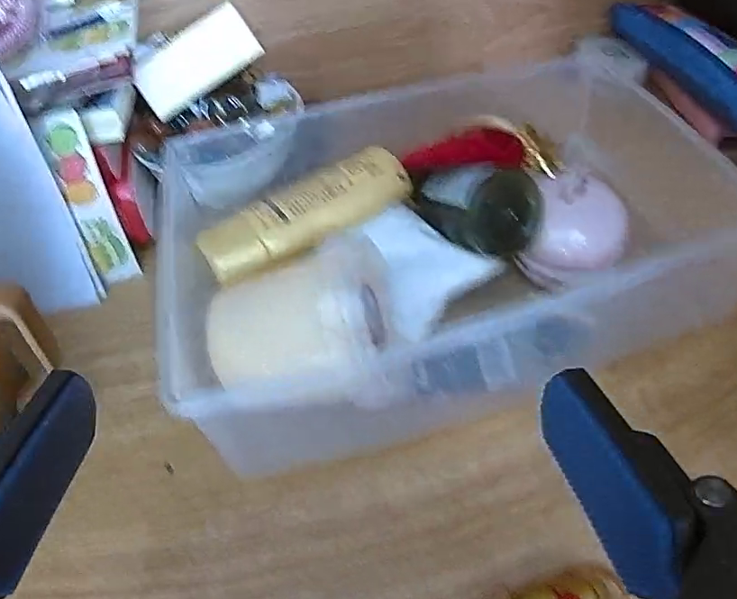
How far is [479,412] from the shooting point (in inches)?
9.15

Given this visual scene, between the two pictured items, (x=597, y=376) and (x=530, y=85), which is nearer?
(x=597, y=376)

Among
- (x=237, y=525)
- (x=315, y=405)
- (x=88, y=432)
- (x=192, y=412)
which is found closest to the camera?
(x=88, y=432)

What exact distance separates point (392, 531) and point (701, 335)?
0.18 m

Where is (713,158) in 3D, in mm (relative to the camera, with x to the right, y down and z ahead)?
(167, -60, 221)

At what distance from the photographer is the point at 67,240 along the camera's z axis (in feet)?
0.88

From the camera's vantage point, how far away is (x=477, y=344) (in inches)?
7.18

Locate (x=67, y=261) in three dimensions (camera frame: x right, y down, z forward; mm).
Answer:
(-168, -17, 276)

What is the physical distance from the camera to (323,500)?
21.6 centimetres

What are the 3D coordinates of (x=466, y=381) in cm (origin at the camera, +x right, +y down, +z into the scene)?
(3.6, 3.1, 20.2)

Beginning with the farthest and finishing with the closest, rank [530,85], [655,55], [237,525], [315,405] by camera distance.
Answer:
1. [655,55]
2. [530,85]
3. [237,525]
4. [315,405]

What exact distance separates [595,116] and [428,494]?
0.24m

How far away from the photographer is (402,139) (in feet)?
0.98

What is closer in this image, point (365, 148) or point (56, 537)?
point (56, 537)

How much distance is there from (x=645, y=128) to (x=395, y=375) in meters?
0.20

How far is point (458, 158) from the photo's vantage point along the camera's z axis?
244 mm

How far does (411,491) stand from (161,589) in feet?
0.36

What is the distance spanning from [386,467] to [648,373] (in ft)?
0.43

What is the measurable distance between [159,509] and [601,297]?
0.636 feet

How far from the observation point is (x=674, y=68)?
348 mm

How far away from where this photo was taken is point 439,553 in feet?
0.65

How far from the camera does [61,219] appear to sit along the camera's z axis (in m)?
0.26

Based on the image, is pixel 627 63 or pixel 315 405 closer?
pixel 315 405
